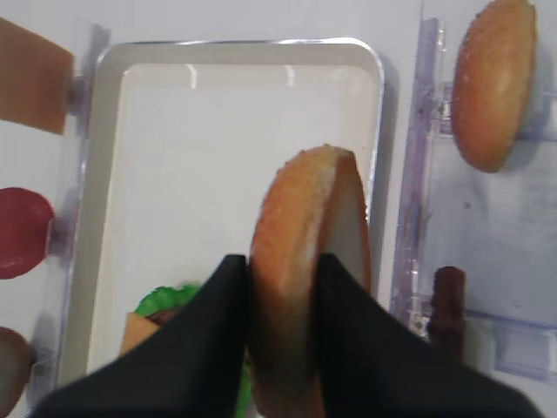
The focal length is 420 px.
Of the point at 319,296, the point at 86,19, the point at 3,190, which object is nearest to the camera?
the point at 319,296

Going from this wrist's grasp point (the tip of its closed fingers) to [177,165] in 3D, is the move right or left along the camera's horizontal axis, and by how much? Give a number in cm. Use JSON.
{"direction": "left", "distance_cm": 9.1}

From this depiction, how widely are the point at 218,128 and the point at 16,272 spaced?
0.221m

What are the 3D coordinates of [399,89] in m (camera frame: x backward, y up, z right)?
(-0.307, 0.076, 0.085)

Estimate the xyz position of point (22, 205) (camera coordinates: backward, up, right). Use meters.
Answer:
(-0.378, -0.009, -0.228)

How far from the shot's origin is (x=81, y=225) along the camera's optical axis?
381 mm

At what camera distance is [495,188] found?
0.915 feet

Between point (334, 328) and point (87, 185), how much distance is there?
0.350 m

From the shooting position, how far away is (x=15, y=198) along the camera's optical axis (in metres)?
0.372

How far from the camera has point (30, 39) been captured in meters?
0.370

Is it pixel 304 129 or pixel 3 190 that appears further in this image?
pixel 3 190

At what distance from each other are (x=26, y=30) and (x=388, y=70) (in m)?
0.304

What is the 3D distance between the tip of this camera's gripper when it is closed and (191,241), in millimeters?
254

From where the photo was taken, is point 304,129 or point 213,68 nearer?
point 304,129

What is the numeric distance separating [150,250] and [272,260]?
0.977 feet

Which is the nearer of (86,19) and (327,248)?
(327,248)

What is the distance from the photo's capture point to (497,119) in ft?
0.665

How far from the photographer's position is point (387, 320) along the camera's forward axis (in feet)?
0.273

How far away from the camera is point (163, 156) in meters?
0.380

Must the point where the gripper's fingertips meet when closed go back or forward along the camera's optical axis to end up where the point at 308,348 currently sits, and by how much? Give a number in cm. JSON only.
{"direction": "back", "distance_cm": 1.8}

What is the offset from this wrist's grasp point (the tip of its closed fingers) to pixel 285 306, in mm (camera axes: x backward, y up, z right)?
(21, -1, 2)

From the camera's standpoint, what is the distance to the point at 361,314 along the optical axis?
0.279ft

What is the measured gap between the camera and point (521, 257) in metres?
0.271

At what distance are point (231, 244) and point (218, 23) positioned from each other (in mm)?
190

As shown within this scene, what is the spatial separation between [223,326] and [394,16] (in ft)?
0.964

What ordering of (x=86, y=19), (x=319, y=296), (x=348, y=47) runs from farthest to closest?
(x=86, y=19) → (x=348, y=47) → (x=319, y=296)

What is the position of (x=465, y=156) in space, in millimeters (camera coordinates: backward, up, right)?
(-234, 21, 101)
